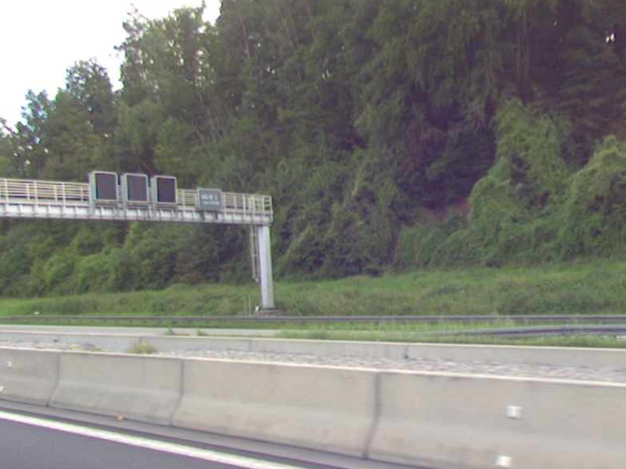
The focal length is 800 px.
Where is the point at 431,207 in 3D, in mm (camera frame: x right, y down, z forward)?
(10218, -2244, 68096)

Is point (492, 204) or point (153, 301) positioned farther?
point (153, 301)

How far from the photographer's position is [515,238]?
171 ft

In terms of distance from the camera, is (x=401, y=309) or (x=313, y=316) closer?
(x=401, y=309)

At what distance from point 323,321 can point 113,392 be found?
36.6 meters

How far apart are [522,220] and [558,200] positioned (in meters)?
3.27

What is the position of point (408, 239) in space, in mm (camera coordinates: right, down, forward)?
(7321, 359, 60193)

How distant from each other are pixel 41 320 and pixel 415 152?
4183 cm

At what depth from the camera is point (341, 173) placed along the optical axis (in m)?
69.1

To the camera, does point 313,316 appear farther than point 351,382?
Yes

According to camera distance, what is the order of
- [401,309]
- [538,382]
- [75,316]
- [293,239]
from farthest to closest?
[75,316] > [293,239] > [401,309] > [538,382]

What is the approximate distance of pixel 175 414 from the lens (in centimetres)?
1030

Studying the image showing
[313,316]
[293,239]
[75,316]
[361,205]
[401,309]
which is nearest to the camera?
[401,309]

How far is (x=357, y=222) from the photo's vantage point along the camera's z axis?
6283cm

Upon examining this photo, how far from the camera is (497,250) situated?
2081 inches

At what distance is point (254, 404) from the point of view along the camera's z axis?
9278 mm

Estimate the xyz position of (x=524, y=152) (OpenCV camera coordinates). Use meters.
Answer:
(15.58, -5.93, 58.11)

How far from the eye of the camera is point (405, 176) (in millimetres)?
65026

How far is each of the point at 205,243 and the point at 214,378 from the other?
69.3 m

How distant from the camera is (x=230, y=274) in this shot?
78.0 metres

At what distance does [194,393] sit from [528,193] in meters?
50.0

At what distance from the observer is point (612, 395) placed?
5.98 m

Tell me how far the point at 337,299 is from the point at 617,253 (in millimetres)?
18207
